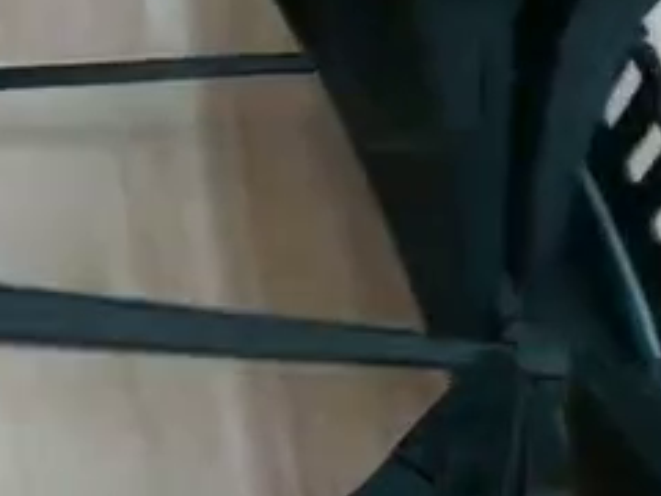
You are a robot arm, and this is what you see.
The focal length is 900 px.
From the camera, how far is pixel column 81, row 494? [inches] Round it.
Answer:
6 in.
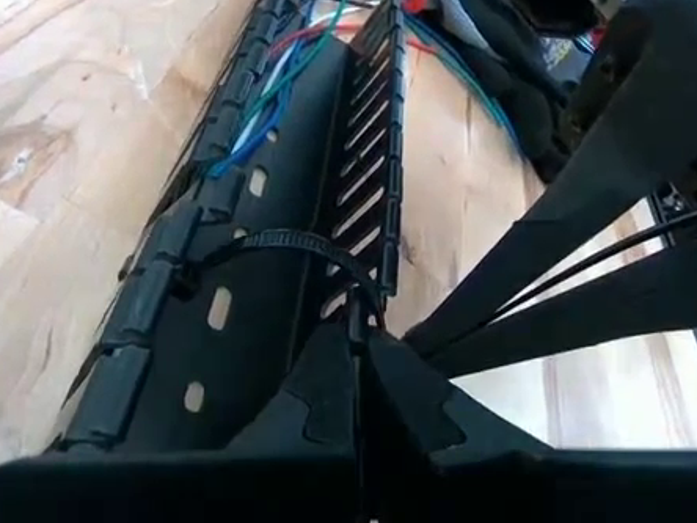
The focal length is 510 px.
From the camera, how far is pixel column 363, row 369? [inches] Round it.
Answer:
3 in.
